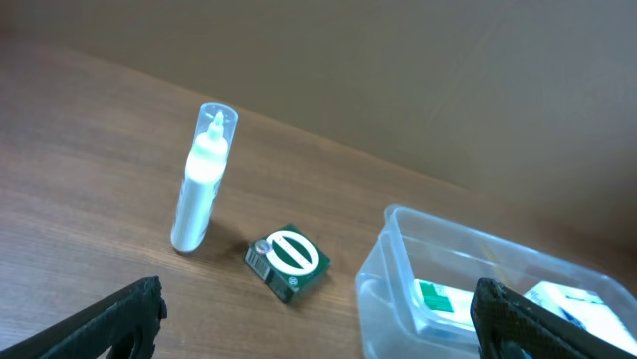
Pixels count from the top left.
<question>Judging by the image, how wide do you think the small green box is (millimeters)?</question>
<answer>64</answer>
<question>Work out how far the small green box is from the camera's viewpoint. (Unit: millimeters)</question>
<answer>311</answer>
